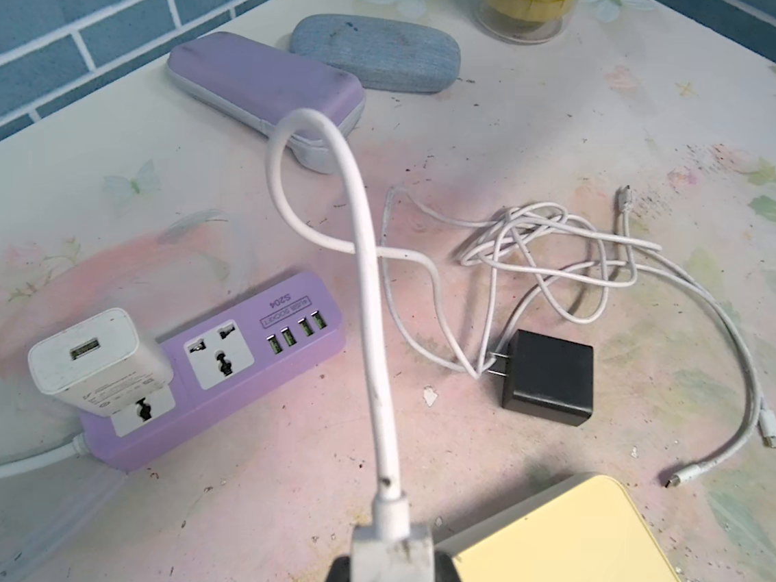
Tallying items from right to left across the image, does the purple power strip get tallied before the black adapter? no
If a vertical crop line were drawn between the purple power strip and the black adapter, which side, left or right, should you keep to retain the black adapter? right
